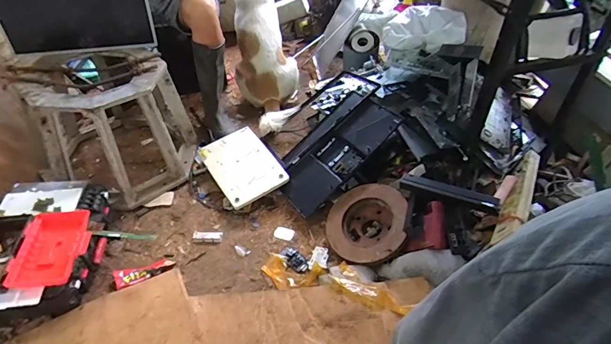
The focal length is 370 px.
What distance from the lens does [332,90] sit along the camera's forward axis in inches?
58.43

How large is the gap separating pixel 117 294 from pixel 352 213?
684 mm

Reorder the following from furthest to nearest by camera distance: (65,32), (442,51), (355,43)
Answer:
1. (355,43)
2. (442,51)
3. (65,32)

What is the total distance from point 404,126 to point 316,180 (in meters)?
0.33

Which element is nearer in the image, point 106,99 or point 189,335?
point 189,335

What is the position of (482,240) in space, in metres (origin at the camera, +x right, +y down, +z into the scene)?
(0.490, 0.190, 1.011)

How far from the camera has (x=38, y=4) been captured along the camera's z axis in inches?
42.25

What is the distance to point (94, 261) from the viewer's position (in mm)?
986

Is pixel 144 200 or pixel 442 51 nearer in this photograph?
pixel 144 200

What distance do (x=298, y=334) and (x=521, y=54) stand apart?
2.949 feet

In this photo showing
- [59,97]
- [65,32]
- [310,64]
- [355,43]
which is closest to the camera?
[59,97]

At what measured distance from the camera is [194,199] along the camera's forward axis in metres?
1.22

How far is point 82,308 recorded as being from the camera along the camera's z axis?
0.91m

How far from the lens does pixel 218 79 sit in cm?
134.6

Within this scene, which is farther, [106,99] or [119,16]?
[119,16]

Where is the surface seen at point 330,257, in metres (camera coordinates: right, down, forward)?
(0.072, 0.246, 1.050)

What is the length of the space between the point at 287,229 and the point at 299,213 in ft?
0.20

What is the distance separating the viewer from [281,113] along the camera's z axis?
1.39m

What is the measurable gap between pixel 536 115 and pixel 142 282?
1.53m

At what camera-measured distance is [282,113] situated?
1.39 m

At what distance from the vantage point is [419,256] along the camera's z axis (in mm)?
936

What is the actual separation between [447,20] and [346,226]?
102.3cm

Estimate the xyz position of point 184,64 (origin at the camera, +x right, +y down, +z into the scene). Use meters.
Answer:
(-0.555, -0.493, 1.681)
